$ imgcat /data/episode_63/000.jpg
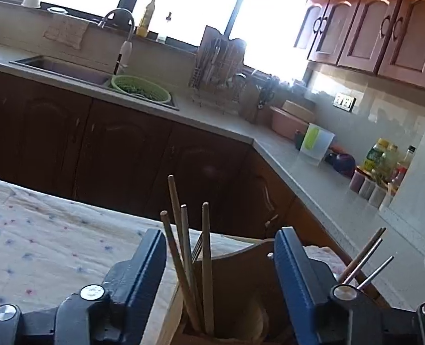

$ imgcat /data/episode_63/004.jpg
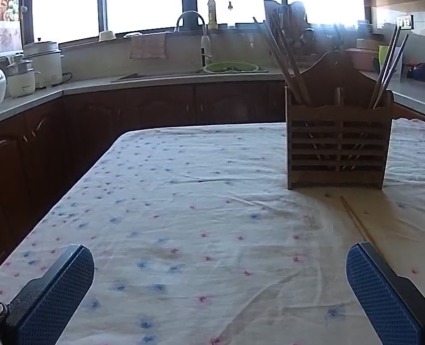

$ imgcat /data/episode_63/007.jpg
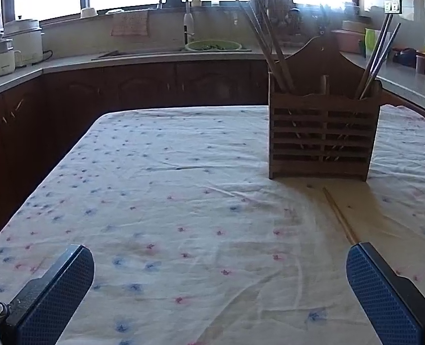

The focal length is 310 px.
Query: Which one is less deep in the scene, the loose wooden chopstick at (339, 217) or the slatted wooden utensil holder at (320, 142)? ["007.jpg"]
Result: Comparing the loose wooden chopstick at (339, 217) and the slatted wooden utensil holder at (320, 142), the smaller distance from the camera belongs to the loose wooden chopstick.
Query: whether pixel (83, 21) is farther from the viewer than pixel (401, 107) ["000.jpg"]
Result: Yes.
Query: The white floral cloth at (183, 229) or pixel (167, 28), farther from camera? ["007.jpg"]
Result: Between the white floral cloth at (183, 229) and pixel (167, 28), the more distant from the lens is pixel (167, 28).
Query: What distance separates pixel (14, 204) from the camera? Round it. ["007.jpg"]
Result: Measured from the camera, pixel (14, 204) is 1.2 m away.
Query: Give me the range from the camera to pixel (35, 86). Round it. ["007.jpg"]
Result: The camera sees pixel (35, 86) at a depth of 1.3 m.
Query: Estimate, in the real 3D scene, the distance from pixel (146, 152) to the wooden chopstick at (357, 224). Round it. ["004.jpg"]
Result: The vector from pixel (146, 152) to the wooden chopstick at (357, 224) has a length of 0.4 m.
